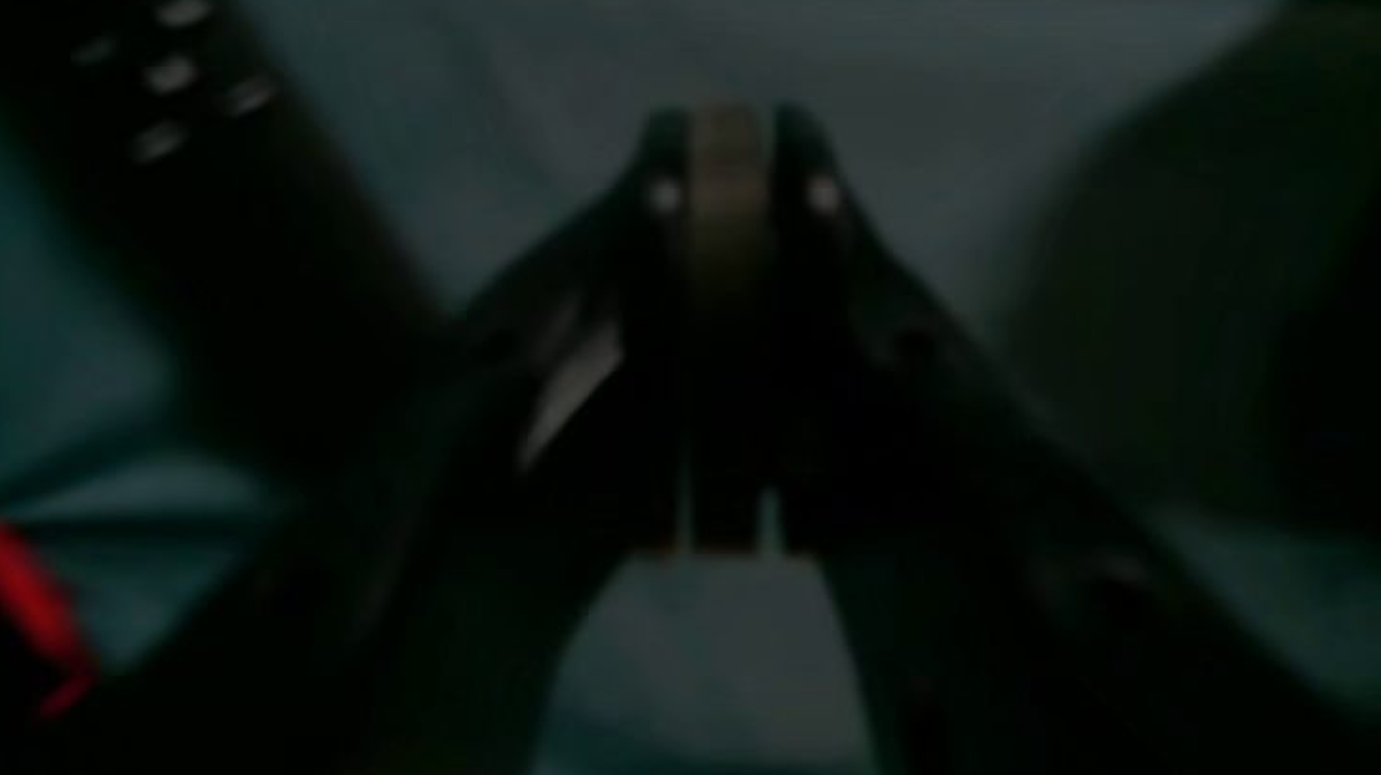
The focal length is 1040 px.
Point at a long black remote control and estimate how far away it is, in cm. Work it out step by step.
Position in the image: (119, 77)
Edges: (39, 181), (257, 34)
Size in the image = sqrt((257 - 39)^2 + (181 - 34)^2) = 263 px
Physical size ≈ 4.9 cm
Distance from the camera = focal length * physical size / size in the image = 1040 * 4.9 / 263 = 19.4 cm
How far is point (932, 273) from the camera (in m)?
0.22
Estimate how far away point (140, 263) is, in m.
0.19
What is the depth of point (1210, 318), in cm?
23.1
